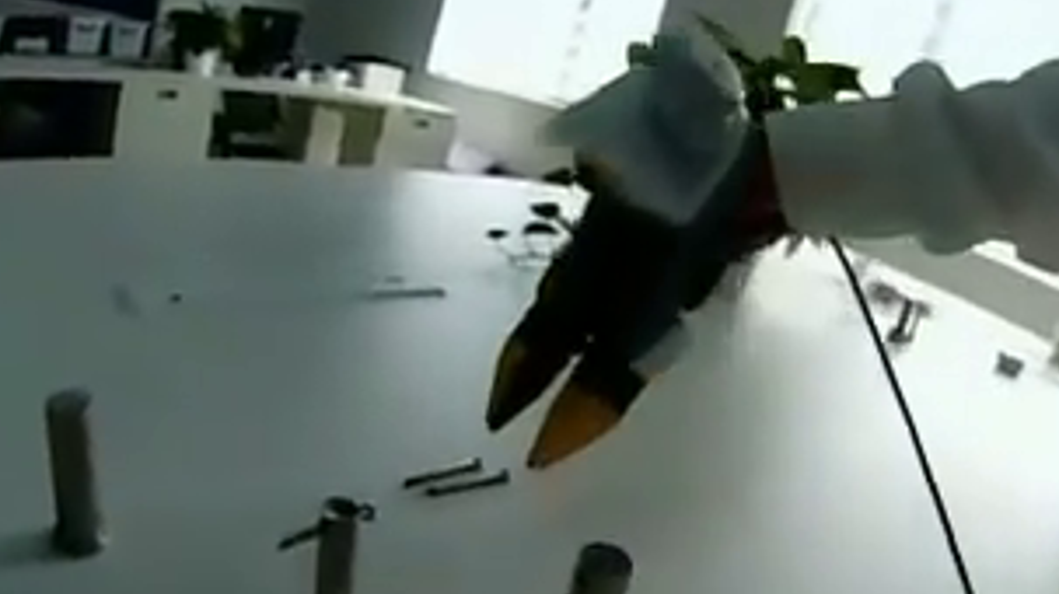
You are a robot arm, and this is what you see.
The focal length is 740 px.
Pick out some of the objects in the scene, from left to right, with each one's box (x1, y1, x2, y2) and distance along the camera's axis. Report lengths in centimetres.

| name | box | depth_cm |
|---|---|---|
| grey metal cylinder | [45, 388, 108, 559] | 24.8 |
| green potted plant | [164, 3, 238, 73] | 280.8 |
| green potted plant | [629, 14, 863, 119] | 90.3 |

